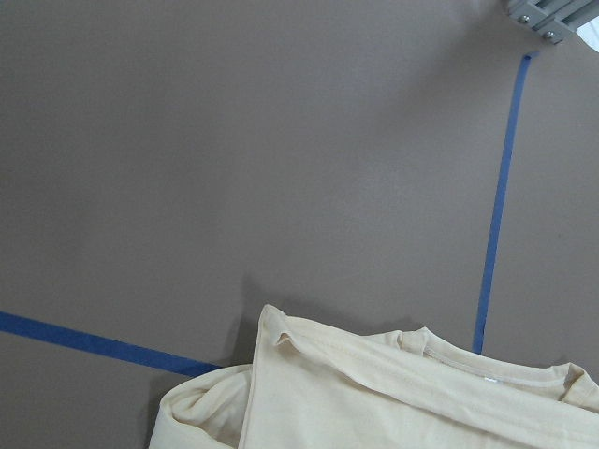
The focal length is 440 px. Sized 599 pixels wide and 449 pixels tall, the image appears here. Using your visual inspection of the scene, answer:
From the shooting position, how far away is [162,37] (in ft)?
0.966

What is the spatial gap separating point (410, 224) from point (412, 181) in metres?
0.035

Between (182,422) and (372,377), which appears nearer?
(182,422)

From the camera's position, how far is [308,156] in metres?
0.321

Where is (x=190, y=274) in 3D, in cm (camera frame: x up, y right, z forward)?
(-3.0, -7.0, 27.9)

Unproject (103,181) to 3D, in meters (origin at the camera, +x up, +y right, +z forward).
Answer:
(0.028, -0.121, 0.268)

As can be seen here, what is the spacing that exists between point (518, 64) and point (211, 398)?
1.295 feet

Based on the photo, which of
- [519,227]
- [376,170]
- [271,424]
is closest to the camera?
[271,424]

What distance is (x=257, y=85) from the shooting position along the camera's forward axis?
31.4 centimetres

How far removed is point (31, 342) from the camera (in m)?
0.242

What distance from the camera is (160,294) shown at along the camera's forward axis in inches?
10.64

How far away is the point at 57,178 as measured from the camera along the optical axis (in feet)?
0.852

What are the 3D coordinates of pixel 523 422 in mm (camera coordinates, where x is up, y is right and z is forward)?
(-155, 178, 344)

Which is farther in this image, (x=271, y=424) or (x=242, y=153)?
(x=242, y=153)

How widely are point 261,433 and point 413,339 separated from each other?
0.127m

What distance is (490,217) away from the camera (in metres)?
0.373

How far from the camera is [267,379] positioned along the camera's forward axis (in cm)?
28.1

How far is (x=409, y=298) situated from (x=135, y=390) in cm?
20.0

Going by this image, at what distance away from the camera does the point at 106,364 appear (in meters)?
0.254

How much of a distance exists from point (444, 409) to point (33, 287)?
0.287 meters

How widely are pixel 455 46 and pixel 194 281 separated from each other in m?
0.303

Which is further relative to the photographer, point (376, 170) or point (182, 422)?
point (376, 170)

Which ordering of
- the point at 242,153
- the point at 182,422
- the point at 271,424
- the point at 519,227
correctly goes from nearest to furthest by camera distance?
the point at 182,422, the point at 271,424, the point at 242,153, the point at 519,227
